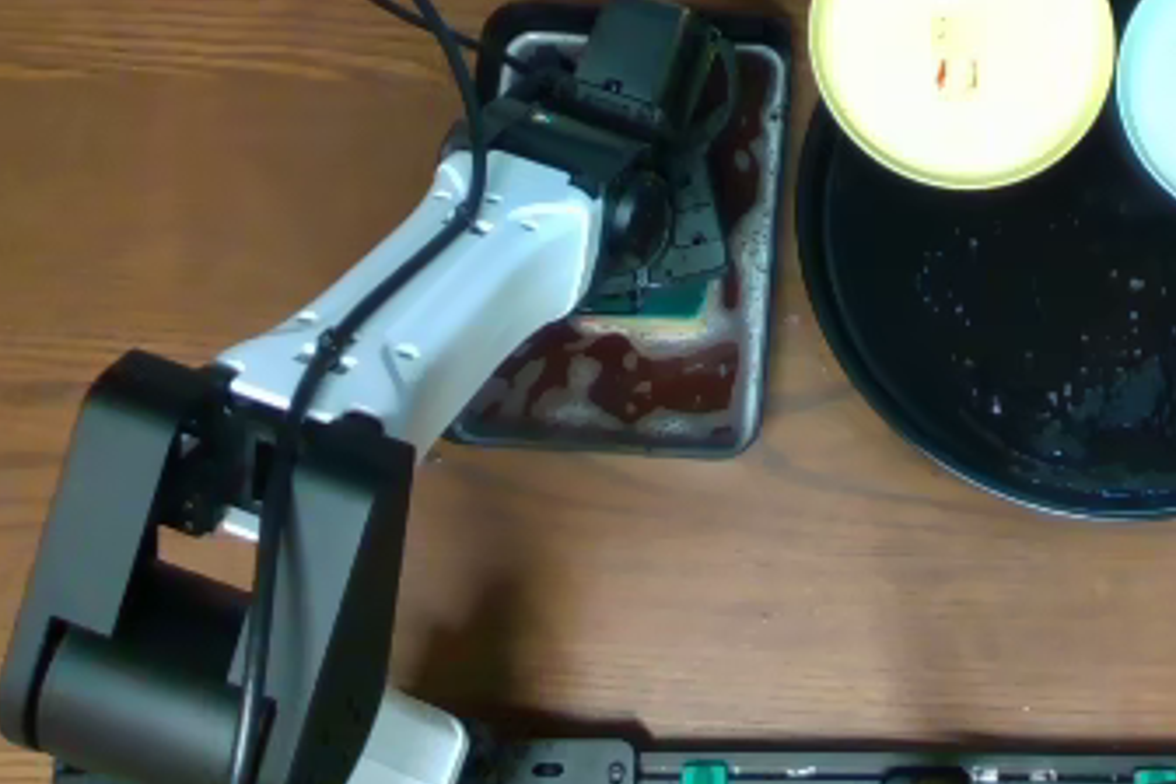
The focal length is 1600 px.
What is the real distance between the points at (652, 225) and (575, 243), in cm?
7.5
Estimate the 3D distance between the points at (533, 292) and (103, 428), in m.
0.172
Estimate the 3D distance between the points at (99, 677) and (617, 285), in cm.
38.8
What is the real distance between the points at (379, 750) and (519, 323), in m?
0.170
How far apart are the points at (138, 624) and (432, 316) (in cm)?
12.6
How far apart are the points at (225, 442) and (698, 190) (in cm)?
36.8
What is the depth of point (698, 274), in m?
0.814
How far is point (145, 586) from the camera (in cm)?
47.1
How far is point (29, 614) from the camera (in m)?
0.454
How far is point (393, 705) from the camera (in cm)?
60.5
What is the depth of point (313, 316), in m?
0.511
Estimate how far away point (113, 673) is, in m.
0.452
